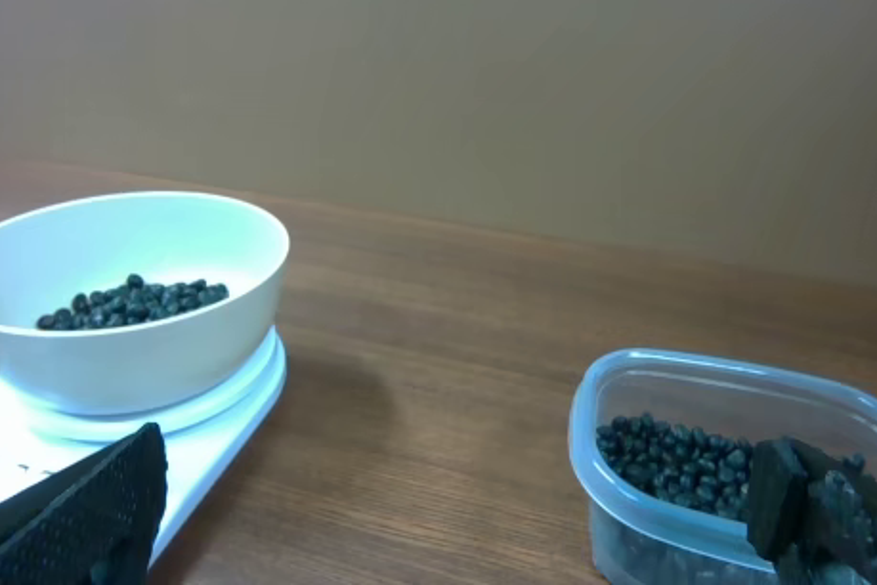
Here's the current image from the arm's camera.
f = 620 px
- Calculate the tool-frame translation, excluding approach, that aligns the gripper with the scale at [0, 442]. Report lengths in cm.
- 23.4 cm to the left / 14.8 cm down.
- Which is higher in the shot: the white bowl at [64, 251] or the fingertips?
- The white bowl at [64, 251].
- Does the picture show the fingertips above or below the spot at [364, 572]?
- Above.
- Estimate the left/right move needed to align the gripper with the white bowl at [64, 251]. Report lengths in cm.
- 24.7 cm to the left.
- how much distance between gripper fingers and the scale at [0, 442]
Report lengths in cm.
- 32.1 cm.
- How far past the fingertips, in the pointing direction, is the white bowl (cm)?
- 26.4 cm.
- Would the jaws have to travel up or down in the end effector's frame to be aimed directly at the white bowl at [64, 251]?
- Down.
